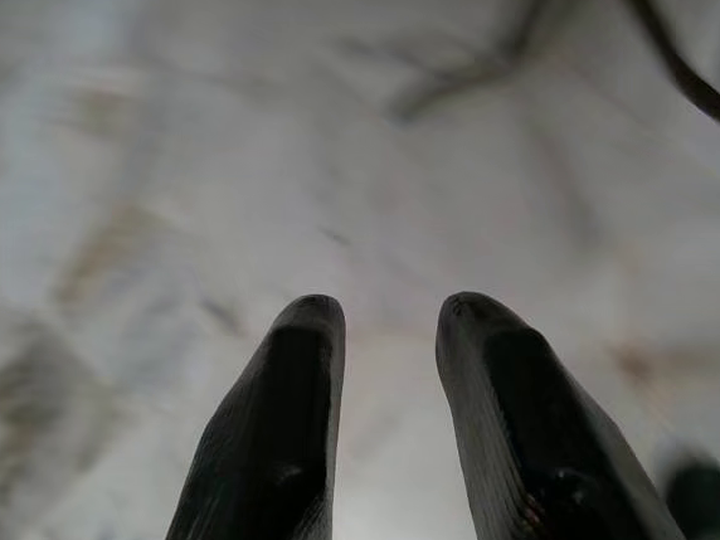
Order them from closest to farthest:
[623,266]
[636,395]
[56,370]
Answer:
[636,395] → [623,266] → [56,370]

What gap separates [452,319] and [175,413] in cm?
87.7

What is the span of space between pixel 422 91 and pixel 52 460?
3.152ft

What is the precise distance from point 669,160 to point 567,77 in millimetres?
203

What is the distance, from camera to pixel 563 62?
829mm

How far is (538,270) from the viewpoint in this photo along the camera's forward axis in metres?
0.782

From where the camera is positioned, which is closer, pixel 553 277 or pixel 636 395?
pixel 636 395

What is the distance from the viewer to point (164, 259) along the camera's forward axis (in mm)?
1002

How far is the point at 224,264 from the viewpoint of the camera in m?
0.936

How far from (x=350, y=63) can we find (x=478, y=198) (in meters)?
0.372

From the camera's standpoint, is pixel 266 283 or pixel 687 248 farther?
pixel 266 283

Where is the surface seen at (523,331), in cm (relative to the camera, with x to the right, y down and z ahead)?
(2.4, 0.9, 7.5)

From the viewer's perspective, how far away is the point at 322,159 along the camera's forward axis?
92.5 centimetres

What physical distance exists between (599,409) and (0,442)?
4.204 ft

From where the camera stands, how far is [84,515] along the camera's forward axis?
0.886 m

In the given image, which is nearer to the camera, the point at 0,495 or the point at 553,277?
the point at 553,277

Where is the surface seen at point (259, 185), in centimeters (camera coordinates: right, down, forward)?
(-18.8, -15.8, 96.4)

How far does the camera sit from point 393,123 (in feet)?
2.923

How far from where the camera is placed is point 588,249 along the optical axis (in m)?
0.778

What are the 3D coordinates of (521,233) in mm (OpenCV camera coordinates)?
(250, -56, 796)

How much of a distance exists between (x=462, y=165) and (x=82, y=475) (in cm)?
86.3

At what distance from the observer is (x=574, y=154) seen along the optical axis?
2.633ft

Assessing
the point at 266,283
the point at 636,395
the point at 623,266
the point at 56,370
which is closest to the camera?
the point at 636,395
